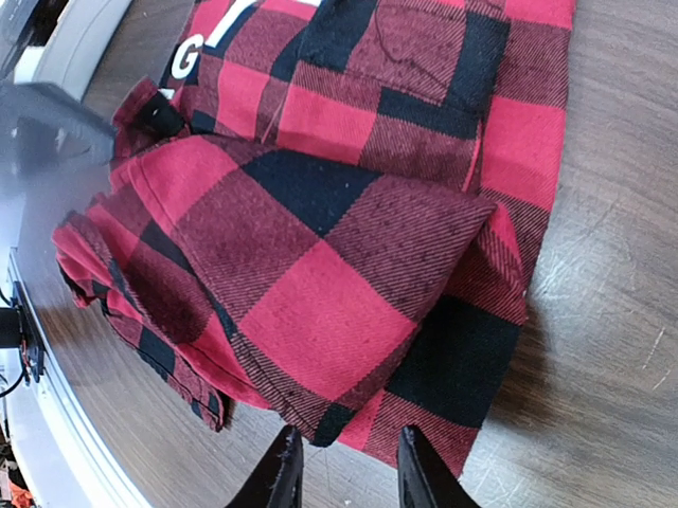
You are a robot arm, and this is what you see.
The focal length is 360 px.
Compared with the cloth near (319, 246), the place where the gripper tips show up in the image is lower.
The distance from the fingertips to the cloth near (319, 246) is 6 centimeters.
